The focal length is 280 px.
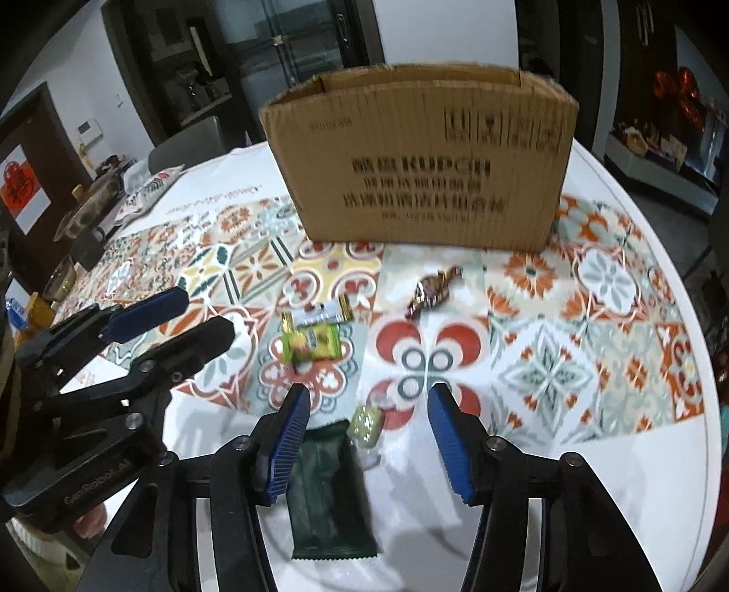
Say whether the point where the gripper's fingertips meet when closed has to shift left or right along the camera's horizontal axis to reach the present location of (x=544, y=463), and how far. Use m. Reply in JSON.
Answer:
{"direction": "right", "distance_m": 0.049}

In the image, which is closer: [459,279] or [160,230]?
[459,279]

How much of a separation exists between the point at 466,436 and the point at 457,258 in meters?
0.192

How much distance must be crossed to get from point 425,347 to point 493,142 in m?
0.153

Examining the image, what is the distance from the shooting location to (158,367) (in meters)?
0.086

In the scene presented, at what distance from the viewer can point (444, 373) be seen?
18.6cm

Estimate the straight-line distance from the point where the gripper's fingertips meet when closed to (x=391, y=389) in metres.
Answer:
0.060

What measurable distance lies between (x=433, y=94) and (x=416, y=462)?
0.753ft

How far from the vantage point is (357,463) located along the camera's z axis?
0.529 feet

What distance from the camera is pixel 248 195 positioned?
0.395 m

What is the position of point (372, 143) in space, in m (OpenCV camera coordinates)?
(0.002, -0.121, 0.173)

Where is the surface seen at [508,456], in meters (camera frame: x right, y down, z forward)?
(0.039, 0.040, 0.064)

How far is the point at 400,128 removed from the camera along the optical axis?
0.520ft

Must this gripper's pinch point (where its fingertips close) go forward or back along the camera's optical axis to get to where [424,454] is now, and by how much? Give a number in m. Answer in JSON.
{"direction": "forward", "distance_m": 0.028}

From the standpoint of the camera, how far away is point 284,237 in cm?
30.3

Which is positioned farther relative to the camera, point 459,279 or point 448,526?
point 459,279

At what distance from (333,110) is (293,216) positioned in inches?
7.35

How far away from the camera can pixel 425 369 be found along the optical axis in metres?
0.190

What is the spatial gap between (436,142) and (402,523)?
9.69 inches

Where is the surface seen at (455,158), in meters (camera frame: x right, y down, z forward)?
(0.061, -0.109, 0.169)

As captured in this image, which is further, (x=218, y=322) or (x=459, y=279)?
(x=459, y=279)

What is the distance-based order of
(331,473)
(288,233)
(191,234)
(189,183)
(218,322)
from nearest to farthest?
(218,322) → (331,473) → (288,233) → (191,234) → (189,183)

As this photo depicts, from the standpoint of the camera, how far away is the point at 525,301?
0.669ft

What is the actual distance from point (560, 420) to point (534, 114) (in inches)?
7.96

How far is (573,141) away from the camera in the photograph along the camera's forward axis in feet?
1.229

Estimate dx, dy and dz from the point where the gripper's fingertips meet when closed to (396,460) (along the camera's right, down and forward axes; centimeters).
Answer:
(1.6, 5.5, 2.9)

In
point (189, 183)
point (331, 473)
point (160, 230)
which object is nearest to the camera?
point (331, 473)
